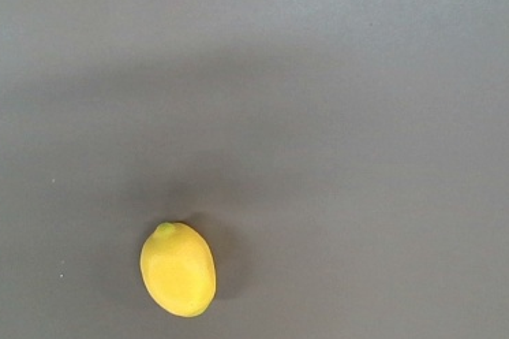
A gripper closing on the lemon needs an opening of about 63 mm.
